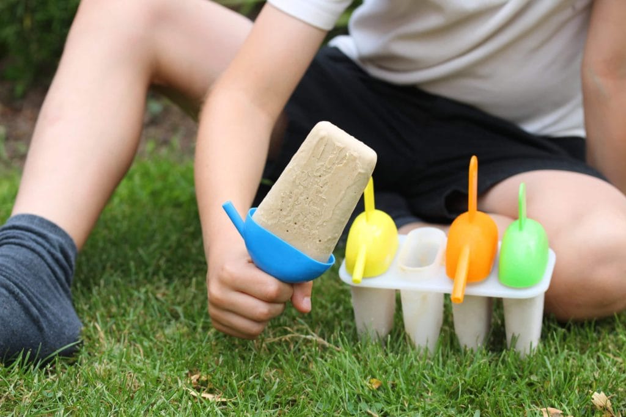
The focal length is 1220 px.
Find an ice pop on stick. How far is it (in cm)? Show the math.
Pixel: (317, 191)
Opposite edges: (288, 242), (349, 135)
Size in pixels = sqrt((349 - 288)^2 + (242 - 135)^2) = 123 px
True size ≈ 8.3 cm
Distance = focal length * true size / size in pixels = 1220 * 8.3 / 123 = 82.3 cm
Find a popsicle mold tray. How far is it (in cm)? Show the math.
Pixel: (431, 292)
Opposite edges: (341, 279), (542, 313)
Size in pixels = sqrt((542 - 341)^2 + (313 - 279)^2) = 204 px
True size ≈ 15.7 cm
Distance = focal length * true size / size in pixels = 1220 * 15.7 / 204 = 93.9 cm
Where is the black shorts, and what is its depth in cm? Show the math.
Pixel: (417, 139)
Opposite edges: (287, 107), (602, 177)
Size in pixels = sqrt((602 - 287)^2 + (177 - 107)^2) = 323 px
True size ≈ 30.7 cm
Distance = focal length * true size / size in pixels = 1220 * 30.7 / 323 = 116.0 cm
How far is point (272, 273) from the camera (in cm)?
85.7
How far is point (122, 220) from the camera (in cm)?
128.5
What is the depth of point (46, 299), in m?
0.950
